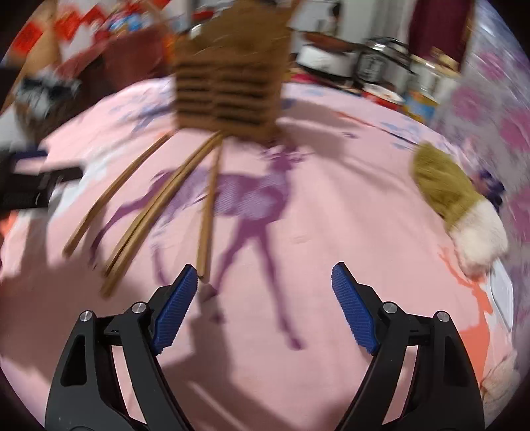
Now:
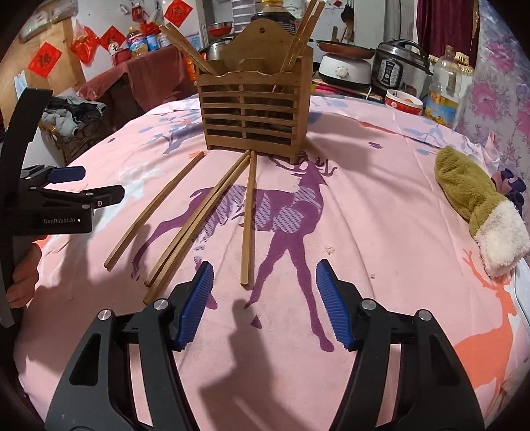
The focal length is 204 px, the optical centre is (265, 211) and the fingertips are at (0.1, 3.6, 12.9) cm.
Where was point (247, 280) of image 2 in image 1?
[203, 271]
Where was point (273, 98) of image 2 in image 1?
[246, 80]
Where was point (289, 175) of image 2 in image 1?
[257, 159]
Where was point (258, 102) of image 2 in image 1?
[231, 83]
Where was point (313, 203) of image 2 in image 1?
[281, 189]
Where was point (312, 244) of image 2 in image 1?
[279, 233]
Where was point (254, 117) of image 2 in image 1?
[226, 99]
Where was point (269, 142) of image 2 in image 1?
[239, 124]
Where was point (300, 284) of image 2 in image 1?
[266, 276]
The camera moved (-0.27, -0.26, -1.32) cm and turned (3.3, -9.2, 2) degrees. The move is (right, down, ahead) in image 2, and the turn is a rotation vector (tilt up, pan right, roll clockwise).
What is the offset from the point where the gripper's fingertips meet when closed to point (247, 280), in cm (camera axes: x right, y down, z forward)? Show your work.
Same point in image 1: (203, 271)
Lens distortion: small
Corrected for the turn = (203, 271) rotated by (-3.3, 9.2, -2) degrees = (239, 283)
Parallax in x = 239 - 247 = -8 px, too small to triangulate
Estimated depth ≈ 14.3 cm
Right of the camera ≈ -1.3 cm
Down from the camera ≈ 5.0 cm
From the fingertips = (right, down, depth) - fingertips = (-1.3, 5.0, 14.3) - (0.1, 3.6, 12.9) = (-1.4, 1.4, 1.4) cm
Between the fingers? maybe
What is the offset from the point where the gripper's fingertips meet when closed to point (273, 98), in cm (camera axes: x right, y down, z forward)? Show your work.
Same point in image 1: (246, 80)
Lens distortion: too large to triangulate
Estimated depth ≈ 21.4 cm
Right of the camera ≈ 0.9 cm
Down from the camera ≈ -13.3 cm
From the fingertips = (right, down, depth) - fingertips = (0.9, -13.3, 21.4) - (0.1, 3.6, 12.9) = (0.8, -16.9, 8.5) cm
Between the fingers? no
